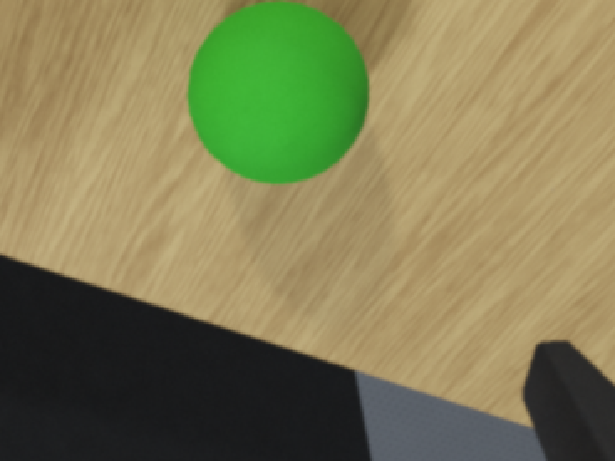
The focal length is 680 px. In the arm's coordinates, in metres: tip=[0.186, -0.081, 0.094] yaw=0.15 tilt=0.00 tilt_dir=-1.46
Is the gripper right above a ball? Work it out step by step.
Ball: pixel (279, 93)
Going straight down, the gripper lands at: (241, 103)
Error right in the picture: about 0.012 m
Error up in the picture: about 0.004 m
Picture right, in the arm's axes = (cos(yaw), sin(yaw)) = (cos(0.15), sin(0.15)) = (0.989, 0.149)
Picture up, in the arm's axes = (-sin(yaw), cos(yaw)) = (-0.149, 0.989)
Move = error right * picture right + error up * picture up = 0.012 * (0.989, 0.149) + 0.004 * (-0.149, 0.989) = (0.011, 0.006) m
Goal = tip + move = (0.186, -0.081) + (0.011, 0.006) = (0.197, -0.075) m
Distance to move = sqrt(0.011^2 + 0.006^2) = 0.013 m
Lined up (within 0.02 m)? 0.013 < 0.02, so yes
